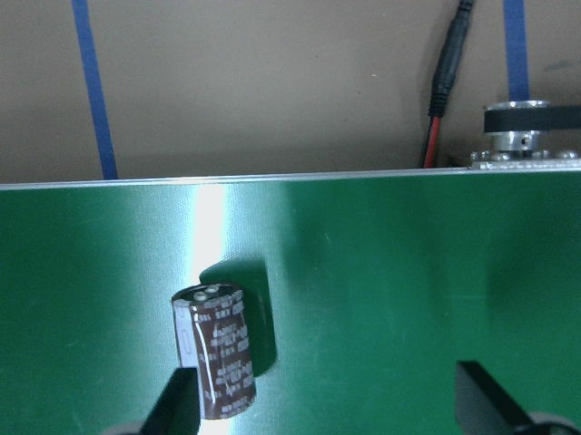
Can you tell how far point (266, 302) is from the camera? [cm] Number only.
18.7
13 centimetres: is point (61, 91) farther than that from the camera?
yes
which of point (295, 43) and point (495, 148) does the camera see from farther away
point (295, 43)
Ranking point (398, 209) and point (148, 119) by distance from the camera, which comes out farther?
point (148, 119)
